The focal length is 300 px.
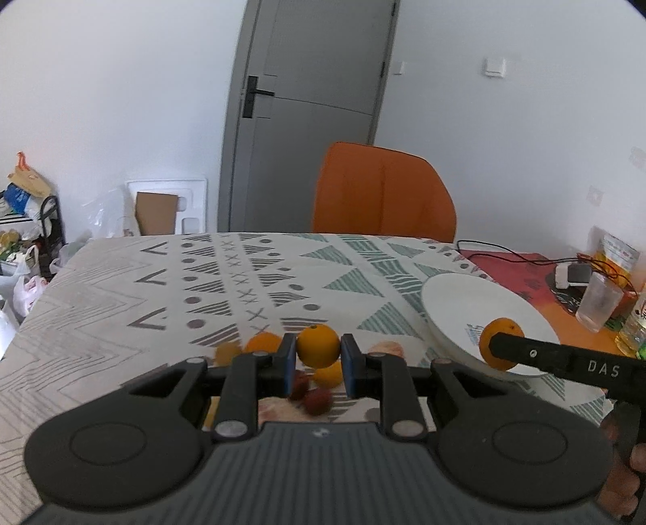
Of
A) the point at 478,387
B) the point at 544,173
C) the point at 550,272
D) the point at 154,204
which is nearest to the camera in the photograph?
the point at 478,387

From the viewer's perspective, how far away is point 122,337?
9.39 inches

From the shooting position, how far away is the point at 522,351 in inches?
5.73

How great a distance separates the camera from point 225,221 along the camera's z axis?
1.66 metres

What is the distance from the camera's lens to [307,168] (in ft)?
5.48

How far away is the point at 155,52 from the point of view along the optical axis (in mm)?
1058

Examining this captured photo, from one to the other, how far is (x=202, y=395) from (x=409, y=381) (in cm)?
6.3

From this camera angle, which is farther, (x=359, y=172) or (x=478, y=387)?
(x=359, y=172)

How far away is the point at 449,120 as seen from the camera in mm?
1135

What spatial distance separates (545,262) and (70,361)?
40.38 inches

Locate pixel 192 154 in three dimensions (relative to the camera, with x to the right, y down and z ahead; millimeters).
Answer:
(-679, -613, 1412)

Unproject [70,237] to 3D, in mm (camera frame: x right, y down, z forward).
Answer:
(-1471, -190, 1308)

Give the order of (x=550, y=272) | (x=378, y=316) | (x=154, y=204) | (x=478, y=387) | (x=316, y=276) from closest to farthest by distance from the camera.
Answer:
(x=478, y=387) < (x=378, y=316) < (x=316, y=276) < (x=550, y=272) < (x=154, y=204)

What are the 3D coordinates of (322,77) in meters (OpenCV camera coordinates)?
(0.013, -1.067, 1.429)

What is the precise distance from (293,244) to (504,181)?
2.916 feet

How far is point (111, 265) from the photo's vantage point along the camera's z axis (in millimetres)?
340

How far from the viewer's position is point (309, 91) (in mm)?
1448

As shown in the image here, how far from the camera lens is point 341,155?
751 millimetres

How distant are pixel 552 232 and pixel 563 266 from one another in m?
0.29

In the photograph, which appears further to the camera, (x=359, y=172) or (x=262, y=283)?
(x=359, y=172)

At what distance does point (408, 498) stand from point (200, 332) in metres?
0.27

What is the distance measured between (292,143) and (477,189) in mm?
1010
